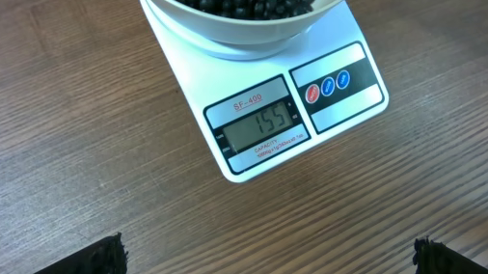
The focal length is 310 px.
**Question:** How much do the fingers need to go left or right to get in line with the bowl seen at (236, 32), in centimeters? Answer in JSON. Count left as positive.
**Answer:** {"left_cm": 2.2}

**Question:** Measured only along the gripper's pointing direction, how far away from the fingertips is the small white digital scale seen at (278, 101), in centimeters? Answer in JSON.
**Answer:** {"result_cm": 16.2}

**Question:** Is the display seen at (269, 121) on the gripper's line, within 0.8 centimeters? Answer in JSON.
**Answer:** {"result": false}

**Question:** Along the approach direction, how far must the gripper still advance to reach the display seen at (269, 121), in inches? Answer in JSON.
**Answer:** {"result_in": 6.1}

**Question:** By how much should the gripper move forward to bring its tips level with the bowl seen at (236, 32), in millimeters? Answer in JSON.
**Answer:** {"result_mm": 109}

